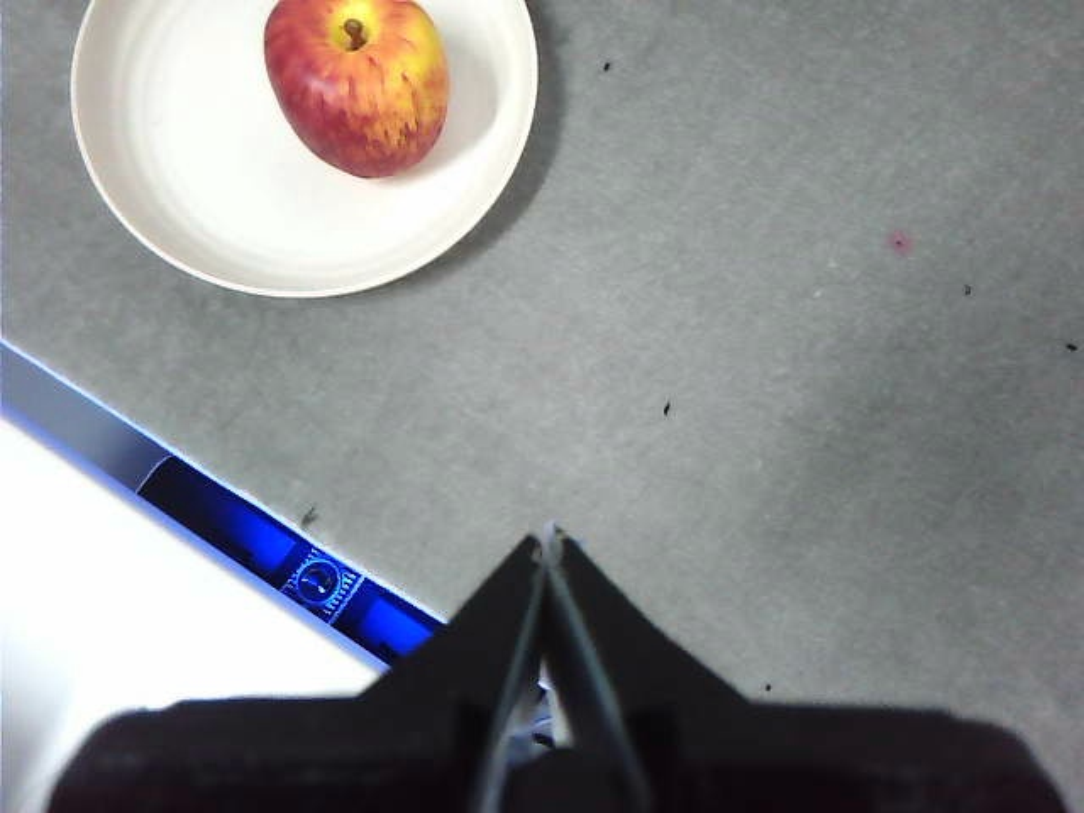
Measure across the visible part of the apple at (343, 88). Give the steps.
Actual size ~ 6.9 cm
Opposite edges: (273, 88), (449, 88)
Size in pixels = 449 - 273 = 176 px
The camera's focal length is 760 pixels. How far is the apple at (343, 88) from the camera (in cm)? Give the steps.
Distance = focal length * actual size / size in pixels = 760 * 6.9 / 176 = 29.8 cm
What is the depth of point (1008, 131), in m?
0.363
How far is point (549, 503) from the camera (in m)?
0.336
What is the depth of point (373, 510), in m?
0.333
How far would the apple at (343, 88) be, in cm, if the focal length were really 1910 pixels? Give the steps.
Distance = focal length * actual size / size in pixels = 1910 * 6.9 / 176 = 74.9 cm
